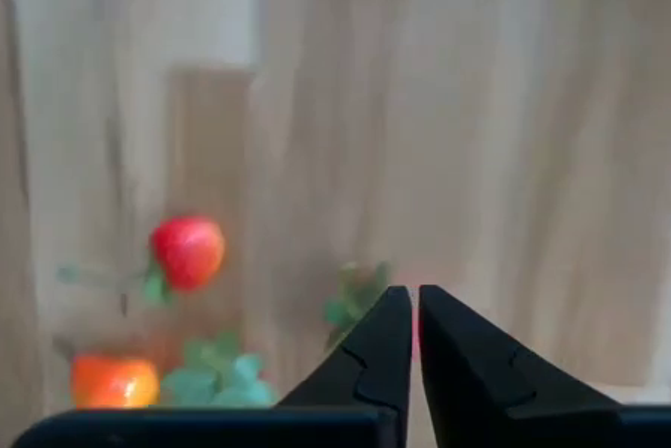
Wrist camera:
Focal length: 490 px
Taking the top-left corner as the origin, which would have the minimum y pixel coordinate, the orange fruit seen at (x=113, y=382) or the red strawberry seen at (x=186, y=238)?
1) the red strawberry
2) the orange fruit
1) the red strawberry
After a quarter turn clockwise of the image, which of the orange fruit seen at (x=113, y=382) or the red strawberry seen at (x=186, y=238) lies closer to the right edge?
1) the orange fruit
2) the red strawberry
2) the red strawberry
